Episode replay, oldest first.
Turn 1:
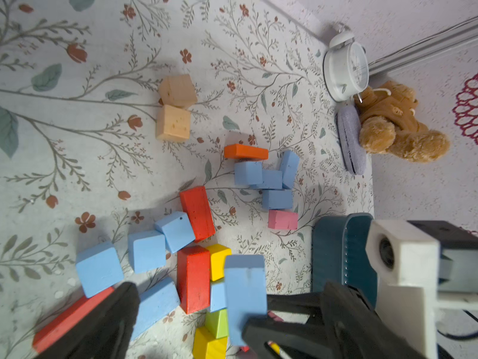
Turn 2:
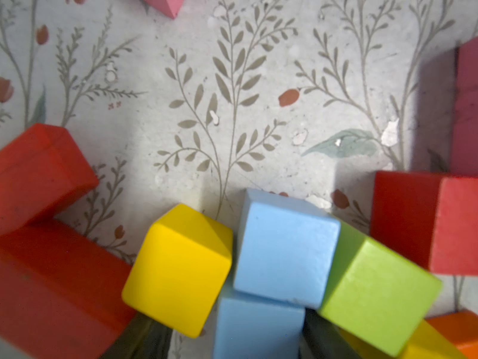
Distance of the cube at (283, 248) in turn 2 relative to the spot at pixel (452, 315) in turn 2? approx. 9.8 cm
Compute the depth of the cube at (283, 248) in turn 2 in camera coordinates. approx. 6.8 cm
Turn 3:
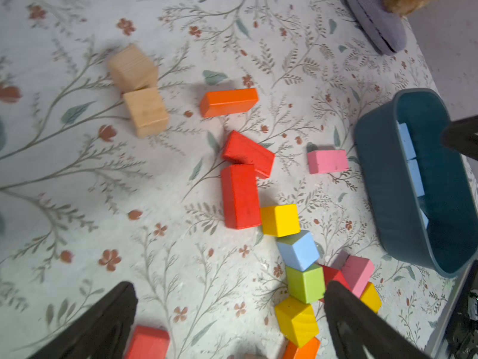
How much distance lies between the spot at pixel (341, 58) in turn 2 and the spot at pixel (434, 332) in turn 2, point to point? approx. 11.6 cm
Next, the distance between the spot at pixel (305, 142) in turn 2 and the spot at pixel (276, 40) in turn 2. approx. 4.7 cm
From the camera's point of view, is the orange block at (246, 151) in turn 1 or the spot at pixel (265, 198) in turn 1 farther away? the spot at pixel (265, 198) in turn 1
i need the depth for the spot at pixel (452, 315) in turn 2 approx. 9.8 cm
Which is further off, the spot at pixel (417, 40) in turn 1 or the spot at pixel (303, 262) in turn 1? the spot at pixel (417, 40) in turn 1
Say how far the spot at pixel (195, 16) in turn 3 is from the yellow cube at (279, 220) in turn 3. approx. 23.2 cm
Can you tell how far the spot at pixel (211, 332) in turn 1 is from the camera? approx. 24.7 cm
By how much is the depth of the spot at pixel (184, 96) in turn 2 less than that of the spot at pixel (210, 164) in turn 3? 11.2 cm
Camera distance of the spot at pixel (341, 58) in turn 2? approx. 9.4 cm
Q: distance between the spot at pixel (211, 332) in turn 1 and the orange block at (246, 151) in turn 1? approx. 22.0 cm
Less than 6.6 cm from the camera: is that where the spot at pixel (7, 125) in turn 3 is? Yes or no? no
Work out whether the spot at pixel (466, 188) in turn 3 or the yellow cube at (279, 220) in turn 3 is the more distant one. the spot at pixel (466, 188) in turn 3
